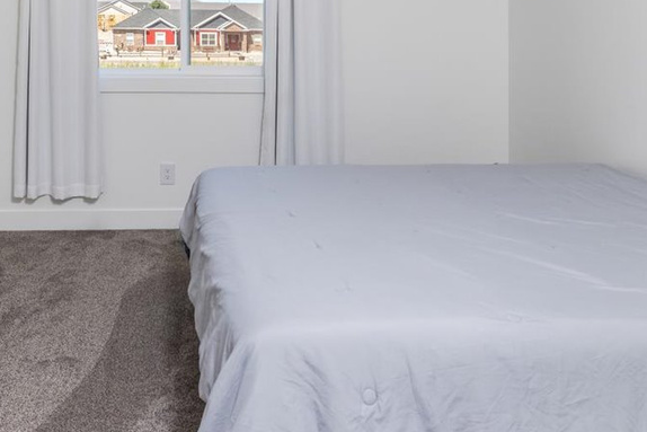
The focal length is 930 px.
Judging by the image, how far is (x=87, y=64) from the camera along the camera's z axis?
4454 millimetres

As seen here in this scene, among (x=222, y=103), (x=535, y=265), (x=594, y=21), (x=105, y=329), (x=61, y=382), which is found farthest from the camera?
(x=222, y=103)

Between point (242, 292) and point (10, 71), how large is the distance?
3.17 meters

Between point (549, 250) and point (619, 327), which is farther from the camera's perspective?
point (549, 250)

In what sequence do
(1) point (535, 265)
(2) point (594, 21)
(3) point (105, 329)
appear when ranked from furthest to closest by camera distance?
1. (2) point (594, 21)
2. (3) point (105, 329)
3. (1) point (535, 265)

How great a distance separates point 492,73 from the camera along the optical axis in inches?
194

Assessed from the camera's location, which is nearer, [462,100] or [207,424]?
[207,424]

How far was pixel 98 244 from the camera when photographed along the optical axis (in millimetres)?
4346

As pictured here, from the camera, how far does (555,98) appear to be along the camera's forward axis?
4.38m

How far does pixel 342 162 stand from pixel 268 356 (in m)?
3.29

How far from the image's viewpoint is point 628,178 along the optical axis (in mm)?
3324

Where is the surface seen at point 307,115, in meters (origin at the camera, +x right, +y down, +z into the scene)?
(-0.08, -0.50, 4.62)

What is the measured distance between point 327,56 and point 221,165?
2.58 ft

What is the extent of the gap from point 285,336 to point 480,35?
12.0ft

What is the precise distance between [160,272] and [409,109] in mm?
1729

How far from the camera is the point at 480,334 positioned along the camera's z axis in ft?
5.27

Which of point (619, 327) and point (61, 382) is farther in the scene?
point (61, 382)

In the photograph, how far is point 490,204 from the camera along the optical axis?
2.77 meters

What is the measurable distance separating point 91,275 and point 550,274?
7.60ft

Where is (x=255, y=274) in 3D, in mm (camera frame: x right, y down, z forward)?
(-139, 119, 1883)

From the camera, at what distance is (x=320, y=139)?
4.65m

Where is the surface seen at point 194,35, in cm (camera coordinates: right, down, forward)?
(-69, -96, 488)

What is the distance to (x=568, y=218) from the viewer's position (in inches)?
102
